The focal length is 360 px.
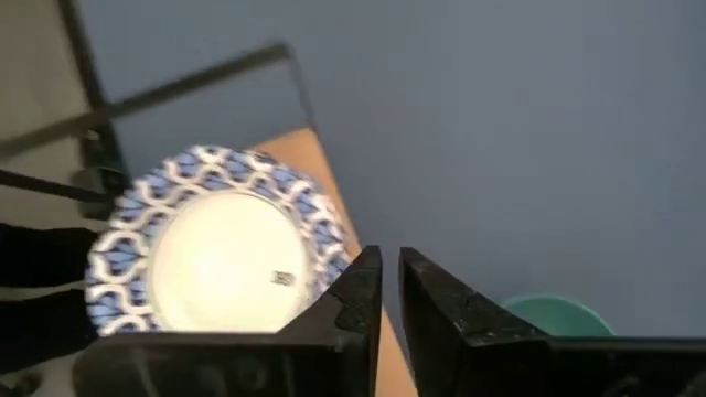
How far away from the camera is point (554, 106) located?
40.6 centimetres

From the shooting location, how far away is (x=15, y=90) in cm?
121.5

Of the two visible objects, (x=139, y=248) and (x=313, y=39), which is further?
(x=313, y=39)

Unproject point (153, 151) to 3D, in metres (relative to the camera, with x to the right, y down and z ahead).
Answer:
(-0.228, -0.055, 0.394)

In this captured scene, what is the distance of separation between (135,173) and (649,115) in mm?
590

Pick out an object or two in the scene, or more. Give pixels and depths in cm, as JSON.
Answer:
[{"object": "white bowl", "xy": [210, 259], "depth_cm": 28.7}, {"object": "green bowl", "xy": [557, 312], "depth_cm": 34.2}]

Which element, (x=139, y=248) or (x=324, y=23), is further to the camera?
(x=324, y=23)

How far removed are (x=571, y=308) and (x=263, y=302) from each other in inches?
11.22

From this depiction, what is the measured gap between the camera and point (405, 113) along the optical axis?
40.3 cm

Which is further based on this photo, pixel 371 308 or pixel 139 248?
pixel 139 248

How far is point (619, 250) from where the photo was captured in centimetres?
38.7

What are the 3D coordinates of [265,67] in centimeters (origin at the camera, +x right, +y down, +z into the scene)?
(-10.6, -15.4, 40.8)

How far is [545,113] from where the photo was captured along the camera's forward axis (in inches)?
15.93

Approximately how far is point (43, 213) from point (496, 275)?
4.568 ft

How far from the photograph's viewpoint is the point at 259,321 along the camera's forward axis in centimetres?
27.9

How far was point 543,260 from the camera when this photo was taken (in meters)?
0.385

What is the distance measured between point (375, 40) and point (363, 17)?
0.107ft

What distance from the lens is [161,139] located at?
1.298ft
